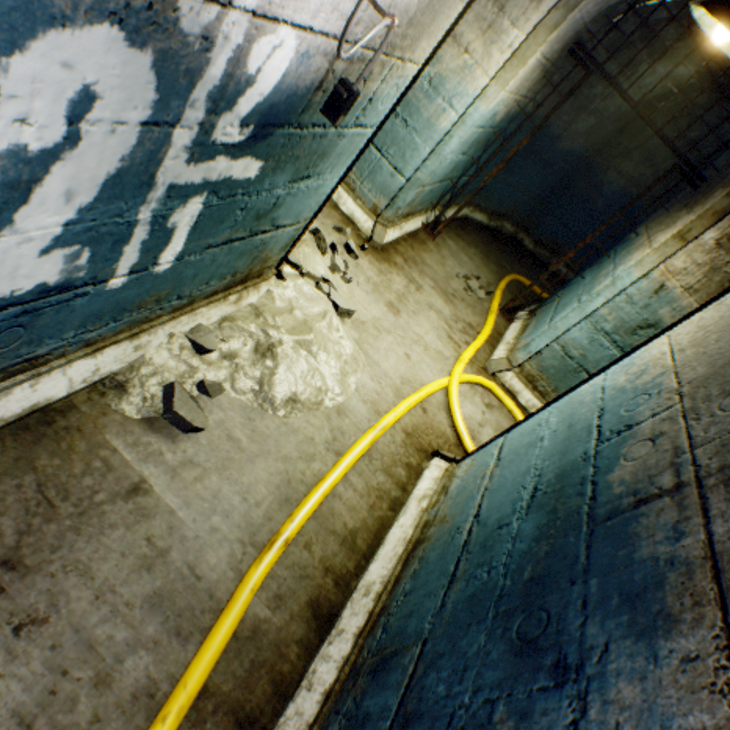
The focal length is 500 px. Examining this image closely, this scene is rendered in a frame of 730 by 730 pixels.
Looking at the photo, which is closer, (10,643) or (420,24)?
(10,643)

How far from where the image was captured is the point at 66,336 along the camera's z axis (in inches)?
73.8

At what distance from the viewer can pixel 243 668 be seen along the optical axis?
6.14 ft

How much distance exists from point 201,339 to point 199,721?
66.6 inches

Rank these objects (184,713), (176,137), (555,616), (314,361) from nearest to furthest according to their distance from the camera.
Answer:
(555,616) < (176,137) < (184,713) < (314,361)

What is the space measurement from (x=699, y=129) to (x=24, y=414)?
8499mm

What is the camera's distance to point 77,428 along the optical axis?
2026mm

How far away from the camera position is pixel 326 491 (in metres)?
2.59

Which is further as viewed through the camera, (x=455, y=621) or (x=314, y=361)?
(x=314, y=361)

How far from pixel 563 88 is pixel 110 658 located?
21.4 ft

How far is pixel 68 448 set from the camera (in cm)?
195

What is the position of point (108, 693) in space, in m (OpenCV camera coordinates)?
(-0.84, 1.08, 1.57)

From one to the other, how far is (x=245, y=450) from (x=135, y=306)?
859 mm

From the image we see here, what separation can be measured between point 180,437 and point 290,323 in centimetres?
113

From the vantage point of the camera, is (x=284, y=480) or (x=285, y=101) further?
(x=284, y=480)

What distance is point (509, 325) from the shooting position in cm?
579

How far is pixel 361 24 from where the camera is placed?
5.77 feet

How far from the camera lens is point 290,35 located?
1513mm

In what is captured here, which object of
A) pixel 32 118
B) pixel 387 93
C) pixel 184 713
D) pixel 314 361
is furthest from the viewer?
pixel 314 361

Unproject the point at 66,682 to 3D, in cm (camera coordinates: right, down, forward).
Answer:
(-95, 101, 152)

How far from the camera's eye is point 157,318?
7.89ft

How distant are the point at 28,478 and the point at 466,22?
4161mm

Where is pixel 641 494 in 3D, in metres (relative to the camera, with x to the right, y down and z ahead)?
(0.83, 0.39, 1.51)
